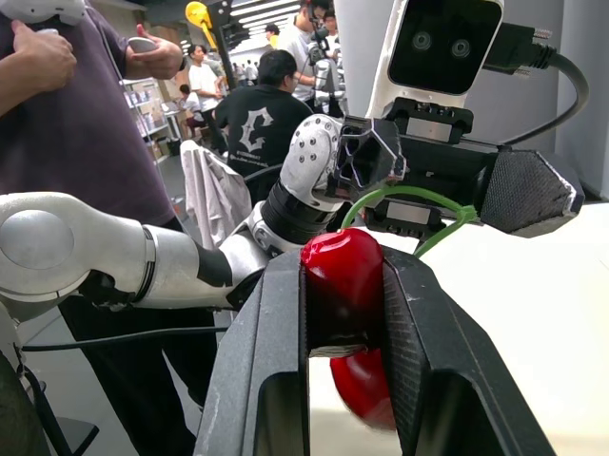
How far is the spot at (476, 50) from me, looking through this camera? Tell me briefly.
Roughly 15.3 cm from the viewpoint.
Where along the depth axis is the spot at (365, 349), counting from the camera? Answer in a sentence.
I'd say 8.5 cm.
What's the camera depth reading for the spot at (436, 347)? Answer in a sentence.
The spot at (436, 347) sits about 6.1 cm away.
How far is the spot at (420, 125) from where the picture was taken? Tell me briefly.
Somewhere near 15.9 cm.
